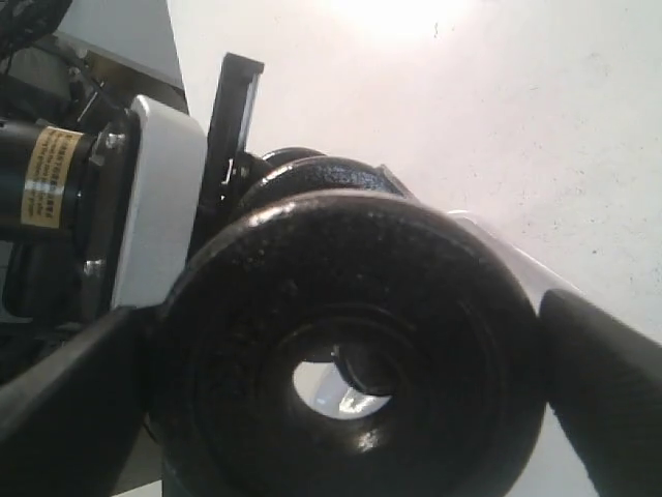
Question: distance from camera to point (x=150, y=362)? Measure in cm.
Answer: About 10.3 cm

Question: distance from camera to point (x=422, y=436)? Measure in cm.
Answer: About 10.4 cm

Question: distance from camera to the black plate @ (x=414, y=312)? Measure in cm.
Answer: About 10.0 cm

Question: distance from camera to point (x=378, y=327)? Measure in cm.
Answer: About 10.0 cm

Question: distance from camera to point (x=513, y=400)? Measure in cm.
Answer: About 10.2 cm

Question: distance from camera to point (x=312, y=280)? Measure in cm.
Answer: About 9.9 cm

